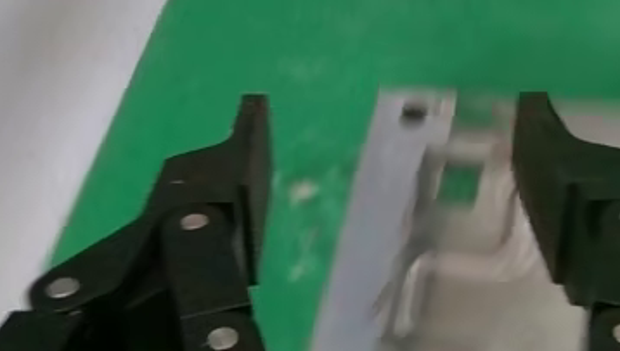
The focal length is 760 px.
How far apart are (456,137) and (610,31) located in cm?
6.6

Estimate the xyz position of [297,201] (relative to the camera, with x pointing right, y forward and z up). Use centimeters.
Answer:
(-0.4, 26.0, -0.8)

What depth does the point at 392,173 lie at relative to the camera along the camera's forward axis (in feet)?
0.812

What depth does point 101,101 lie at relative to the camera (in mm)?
425

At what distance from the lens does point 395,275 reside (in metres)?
0.233

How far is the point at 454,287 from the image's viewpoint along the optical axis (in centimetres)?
22.7

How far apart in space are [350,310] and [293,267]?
0.027m

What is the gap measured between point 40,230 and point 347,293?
0.212 metres

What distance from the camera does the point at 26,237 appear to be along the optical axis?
388 mm

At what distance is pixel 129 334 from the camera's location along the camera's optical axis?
0.375ft

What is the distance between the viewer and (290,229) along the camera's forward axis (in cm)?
25.7

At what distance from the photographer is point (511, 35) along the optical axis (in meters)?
0.262

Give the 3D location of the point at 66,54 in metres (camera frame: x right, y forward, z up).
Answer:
(-0.144, 0.449, 0.073)

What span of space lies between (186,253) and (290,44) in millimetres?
189

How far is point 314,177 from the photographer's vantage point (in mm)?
262

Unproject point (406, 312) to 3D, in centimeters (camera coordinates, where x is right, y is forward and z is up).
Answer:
(2.9, 22.8, -4.0)

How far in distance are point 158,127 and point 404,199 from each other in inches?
4.09

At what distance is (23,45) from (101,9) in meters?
0.051

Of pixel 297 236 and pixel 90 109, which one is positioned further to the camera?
pixel 90 109
